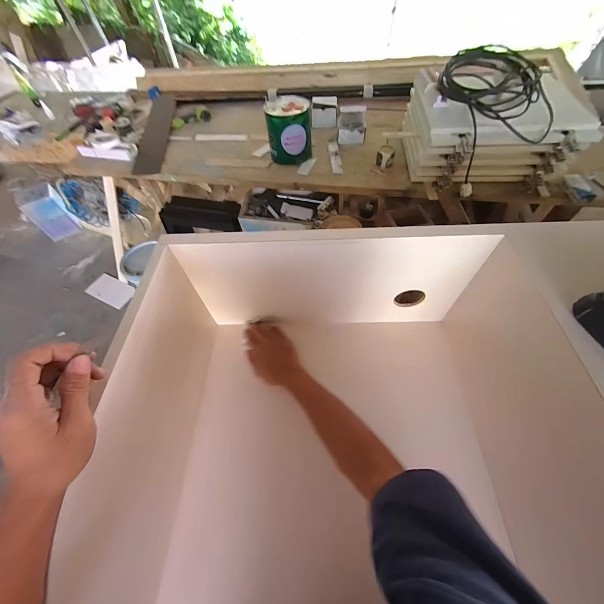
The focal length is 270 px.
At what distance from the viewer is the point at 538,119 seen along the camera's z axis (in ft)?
2.878

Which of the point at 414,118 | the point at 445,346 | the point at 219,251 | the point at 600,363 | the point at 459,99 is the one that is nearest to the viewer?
the point at 600,363

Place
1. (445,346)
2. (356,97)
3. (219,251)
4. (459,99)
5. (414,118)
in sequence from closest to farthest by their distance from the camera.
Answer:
(445,346), (219,251), (459,99), (414,118), (356,97)

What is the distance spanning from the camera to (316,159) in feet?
3.906

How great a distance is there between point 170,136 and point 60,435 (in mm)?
1481

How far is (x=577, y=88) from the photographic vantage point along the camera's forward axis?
124.3cm

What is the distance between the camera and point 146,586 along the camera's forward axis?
396 millimetres

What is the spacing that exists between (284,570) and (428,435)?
404 millimetres

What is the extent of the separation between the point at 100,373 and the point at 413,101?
1.407 m

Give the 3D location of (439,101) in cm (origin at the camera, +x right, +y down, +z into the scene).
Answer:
(49.4, -71.7, 96.3)

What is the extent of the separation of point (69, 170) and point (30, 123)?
2.004ft

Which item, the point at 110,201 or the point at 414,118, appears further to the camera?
the point at 110,201

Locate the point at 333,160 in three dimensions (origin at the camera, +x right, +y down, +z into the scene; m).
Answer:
(0.137, -0.624, 1.183)

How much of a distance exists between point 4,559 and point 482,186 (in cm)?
154.4

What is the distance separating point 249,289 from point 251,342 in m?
0.171

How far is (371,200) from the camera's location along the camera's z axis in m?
1.194

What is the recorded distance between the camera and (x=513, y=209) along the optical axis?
55.83 inches

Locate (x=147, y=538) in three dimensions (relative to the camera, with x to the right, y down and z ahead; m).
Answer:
(-0.239, 0.365, 0.414)

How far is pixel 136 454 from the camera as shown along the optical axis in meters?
0.400

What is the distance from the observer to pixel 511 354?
43.2cm

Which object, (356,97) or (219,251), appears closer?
(219,251)

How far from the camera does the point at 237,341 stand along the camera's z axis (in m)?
0.696

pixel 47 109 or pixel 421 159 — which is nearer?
pixel 421 159
